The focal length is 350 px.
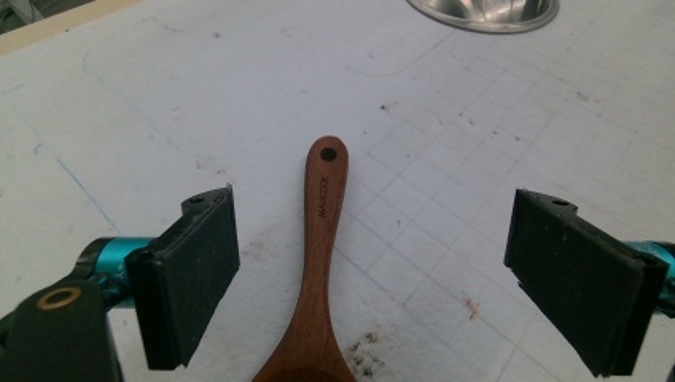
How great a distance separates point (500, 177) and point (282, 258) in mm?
136

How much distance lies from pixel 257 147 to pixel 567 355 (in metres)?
0.19

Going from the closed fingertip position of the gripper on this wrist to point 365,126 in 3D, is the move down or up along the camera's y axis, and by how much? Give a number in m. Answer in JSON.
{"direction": "up", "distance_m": 0.050}

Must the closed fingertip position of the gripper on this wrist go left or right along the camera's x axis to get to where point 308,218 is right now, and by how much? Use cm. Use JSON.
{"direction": "left", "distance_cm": 2.5}

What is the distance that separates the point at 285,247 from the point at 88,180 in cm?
12.5

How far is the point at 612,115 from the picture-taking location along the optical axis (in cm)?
23.9

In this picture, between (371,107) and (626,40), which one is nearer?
(371,107)

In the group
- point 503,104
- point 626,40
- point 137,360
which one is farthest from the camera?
point 626,40

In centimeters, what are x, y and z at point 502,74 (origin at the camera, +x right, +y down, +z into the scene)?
(12.6, -8.9, 26.2)

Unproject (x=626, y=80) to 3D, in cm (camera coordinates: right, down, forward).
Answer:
(22.0, -8.4, 26.1)

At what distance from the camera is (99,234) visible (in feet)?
0.59

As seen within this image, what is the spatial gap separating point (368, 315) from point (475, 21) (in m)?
0.27

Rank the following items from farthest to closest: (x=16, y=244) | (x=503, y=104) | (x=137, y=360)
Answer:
(x=503, y=104) > (x=16, y=244) > (x=137, y=360)

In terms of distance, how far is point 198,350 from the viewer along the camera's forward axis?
14.9cm

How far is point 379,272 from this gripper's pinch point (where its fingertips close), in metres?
0.07

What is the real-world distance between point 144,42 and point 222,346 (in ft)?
0.82

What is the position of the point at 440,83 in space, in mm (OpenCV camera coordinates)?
(75, -79, 254)

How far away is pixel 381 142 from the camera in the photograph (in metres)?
0.22

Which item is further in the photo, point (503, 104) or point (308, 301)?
point (503, 104)

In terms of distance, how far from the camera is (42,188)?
0.20 m

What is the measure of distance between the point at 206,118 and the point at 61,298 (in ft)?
0.61

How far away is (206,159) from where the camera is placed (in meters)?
0.21

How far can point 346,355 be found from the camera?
0.15 meters

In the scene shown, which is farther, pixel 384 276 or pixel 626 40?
pixel 626 40

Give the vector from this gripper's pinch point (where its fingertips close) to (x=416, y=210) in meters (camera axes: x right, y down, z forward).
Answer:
(0.034, 0.004, 0.078)

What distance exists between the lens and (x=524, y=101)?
24.5 centimetres

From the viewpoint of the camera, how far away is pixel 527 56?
275 millimetres
